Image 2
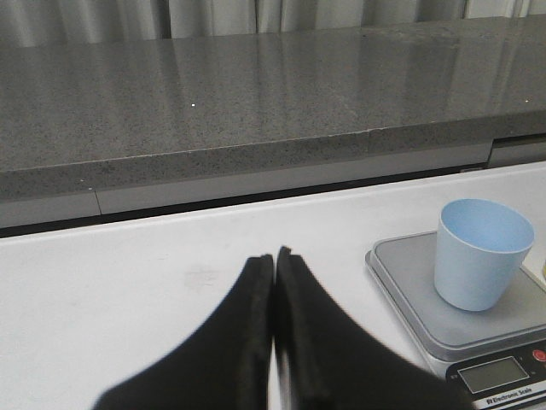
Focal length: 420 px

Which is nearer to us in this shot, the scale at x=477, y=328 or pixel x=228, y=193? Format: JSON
{"answer": "scale at x=477, y=328"}
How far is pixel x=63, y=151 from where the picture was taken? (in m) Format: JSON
{"answer_m": 0.537}
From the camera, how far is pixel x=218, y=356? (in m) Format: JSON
{"answer_m": 0.069}
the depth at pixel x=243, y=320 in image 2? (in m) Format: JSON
{"answer_m": 0.083}
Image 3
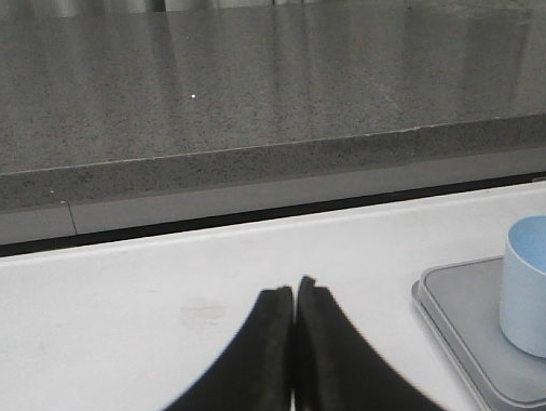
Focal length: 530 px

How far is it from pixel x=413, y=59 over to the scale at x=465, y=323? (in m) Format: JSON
{"answer_m": 0.462}
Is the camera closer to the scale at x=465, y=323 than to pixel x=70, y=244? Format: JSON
{"answer": true}
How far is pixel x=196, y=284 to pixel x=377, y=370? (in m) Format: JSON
{"answer_m": 0.447}
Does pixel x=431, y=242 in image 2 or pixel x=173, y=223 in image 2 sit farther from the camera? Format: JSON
{"answer": "pixel x=173, y=223 in image 2"}
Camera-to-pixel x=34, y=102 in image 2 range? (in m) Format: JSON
{"answer_m": 0.684}
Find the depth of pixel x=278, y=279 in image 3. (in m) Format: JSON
{"answer_m": 0.518}
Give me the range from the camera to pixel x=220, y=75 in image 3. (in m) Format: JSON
{"answer_m": 0.729}
